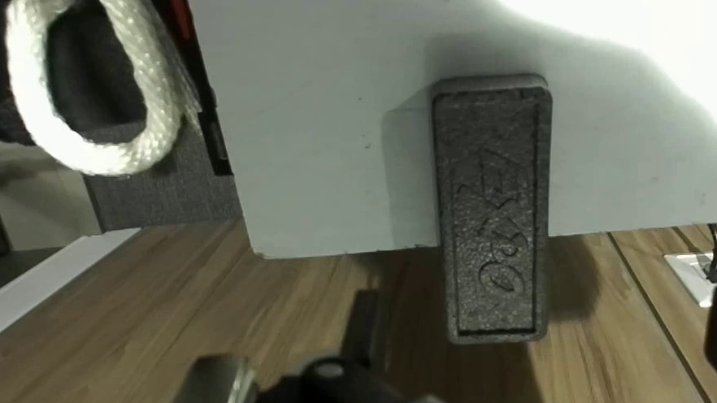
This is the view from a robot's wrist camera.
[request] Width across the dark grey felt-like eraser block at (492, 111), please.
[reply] 5 cm
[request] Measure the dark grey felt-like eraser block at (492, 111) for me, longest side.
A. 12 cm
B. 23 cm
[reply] A
